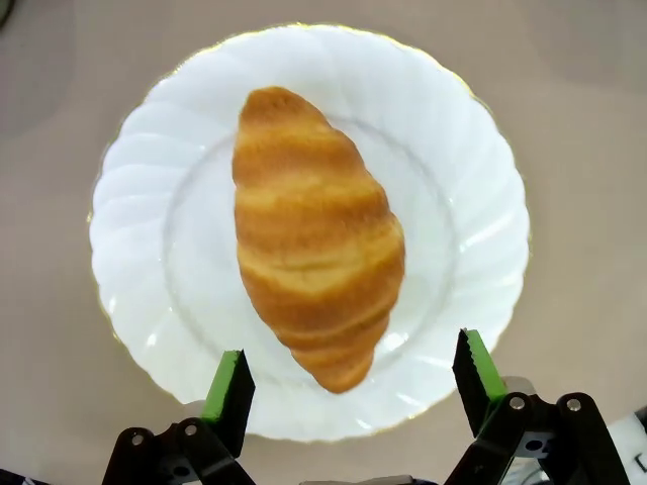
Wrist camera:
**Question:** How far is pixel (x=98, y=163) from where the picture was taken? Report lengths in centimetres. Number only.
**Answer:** 15.4

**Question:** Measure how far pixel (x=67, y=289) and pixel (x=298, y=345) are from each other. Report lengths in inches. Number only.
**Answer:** 5.6

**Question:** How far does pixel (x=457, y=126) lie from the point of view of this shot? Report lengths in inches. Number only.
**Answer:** 5.9

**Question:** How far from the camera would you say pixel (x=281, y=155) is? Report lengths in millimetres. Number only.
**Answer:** 128

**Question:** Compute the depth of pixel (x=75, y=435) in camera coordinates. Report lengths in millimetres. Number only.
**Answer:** 227

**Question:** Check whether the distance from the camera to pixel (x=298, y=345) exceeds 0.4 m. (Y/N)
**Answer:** N

